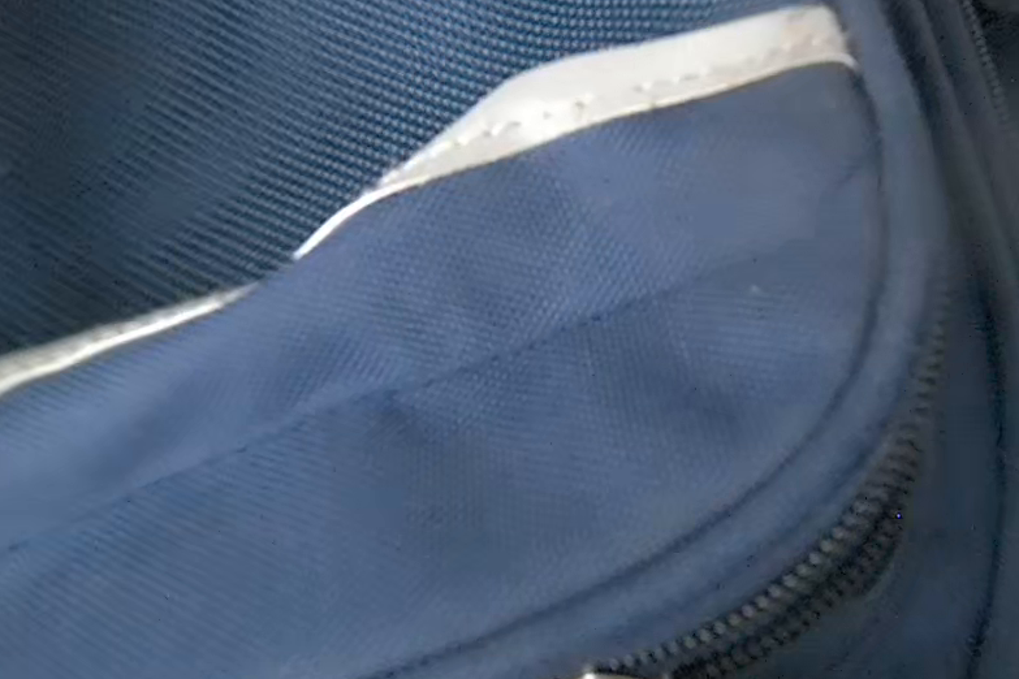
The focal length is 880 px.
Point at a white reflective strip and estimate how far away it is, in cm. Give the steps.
Position in the image: (596, 87)
Edges: (388, 172), (836, 18)
Apparent size = sqrt((836 - 388)^2 + (172 - 18)^2) = 474 px
Real size: about 7.2 cm
Distance = focal length * real size / apparent size = 880 * 7.2 / 474 = 13.4 cm
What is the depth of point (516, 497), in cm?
10.5
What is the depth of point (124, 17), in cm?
15.8
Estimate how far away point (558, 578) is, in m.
0.099
